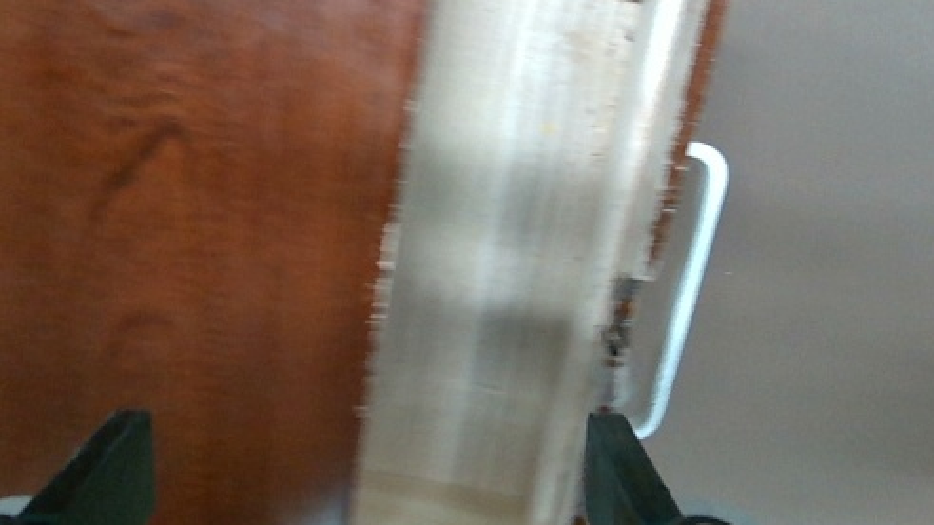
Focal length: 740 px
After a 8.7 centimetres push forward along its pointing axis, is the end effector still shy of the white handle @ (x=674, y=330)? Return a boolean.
True
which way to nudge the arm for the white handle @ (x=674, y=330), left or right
Right
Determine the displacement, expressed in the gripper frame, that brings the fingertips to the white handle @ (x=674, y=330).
14.3 centimetres right / 4.5 centimetres down / 21.2 centimetres forward
